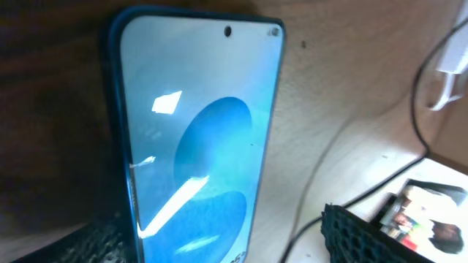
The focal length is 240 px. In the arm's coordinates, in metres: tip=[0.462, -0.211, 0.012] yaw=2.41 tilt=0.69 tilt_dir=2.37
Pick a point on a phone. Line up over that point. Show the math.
Phone: at (198, 147)
Going straight down, the gripper lands at: (210, 195)
Gap right in the image ≈ -0.005 m
Gap up in the image ≈ 0.028 m
Image right, in the arm's axes = (cos(yaw), sin(yaw)) = (cos(2.41), sin(2.41)) = (-0.744, 0.668)
Image up, in the arm's axes = (-sin(yaw), cos(yaw)) = (-0.668, -0.744)
Move = gap right × image right + gap up × image up = -0.005 × (-0.744, 0.668) + 0.028 × (-0.668, -0.744) = (-0.015, -0.024) m
New position = tip + move = (0.462, -0.211) + (-0.015, -0.024) = (0.447, -0.235) m
Distance to move = √((-0.015)² + (-0.024)²) = 0.028 m
Lined up to begin with (within 0.02 m)? 0.028 ≥ 0.02, so no
